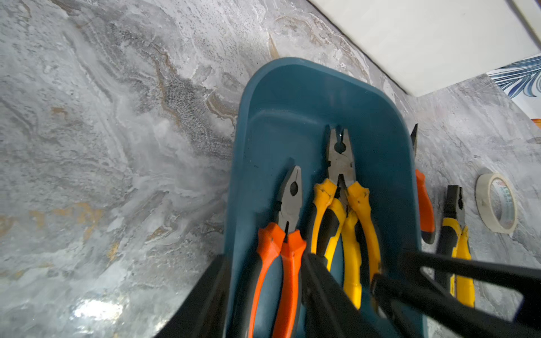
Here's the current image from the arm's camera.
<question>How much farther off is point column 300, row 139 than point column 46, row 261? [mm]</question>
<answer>My estimate is 85 millimetres.</answer>
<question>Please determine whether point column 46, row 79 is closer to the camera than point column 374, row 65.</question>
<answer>yes</answer>
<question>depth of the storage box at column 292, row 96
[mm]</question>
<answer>About 186 millimetres from the camera.</answer>
